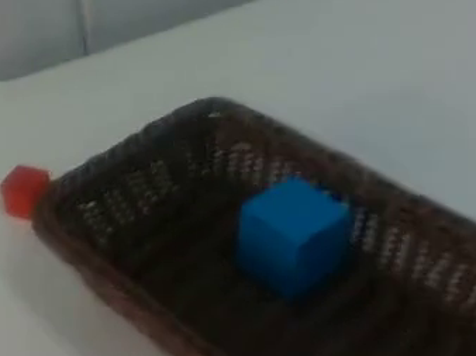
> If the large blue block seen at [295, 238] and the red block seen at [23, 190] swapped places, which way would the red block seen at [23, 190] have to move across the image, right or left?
Right
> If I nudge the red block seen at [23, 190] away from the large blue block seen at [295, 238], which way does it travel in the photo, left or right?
Left
